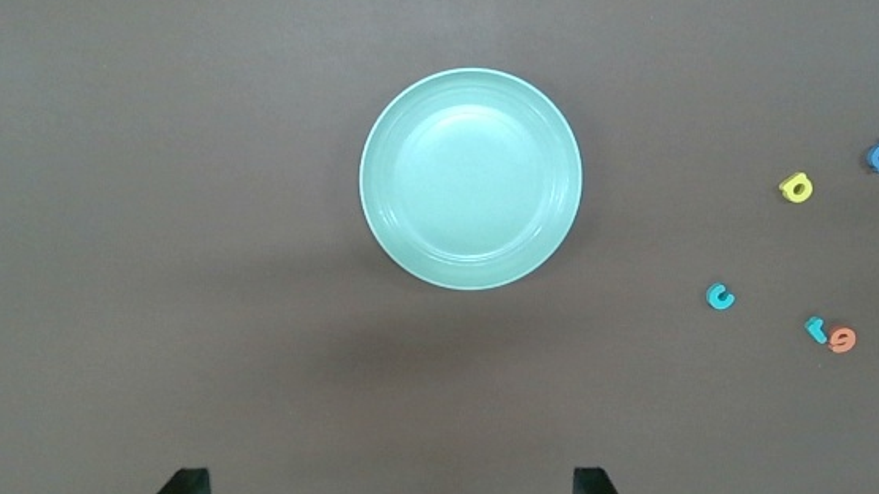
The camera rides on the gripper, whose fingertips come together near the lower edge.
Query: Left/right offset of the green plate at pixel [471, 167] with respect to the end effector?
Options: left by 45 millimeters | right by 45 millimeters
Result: right by 45 millimeters
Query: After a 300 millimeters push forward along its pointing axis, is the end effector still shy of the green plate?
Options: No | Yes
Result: Yes
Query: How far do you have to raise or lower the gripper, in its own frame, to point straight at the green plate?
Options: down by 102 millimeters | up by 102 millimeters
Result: up by 102 millimeters
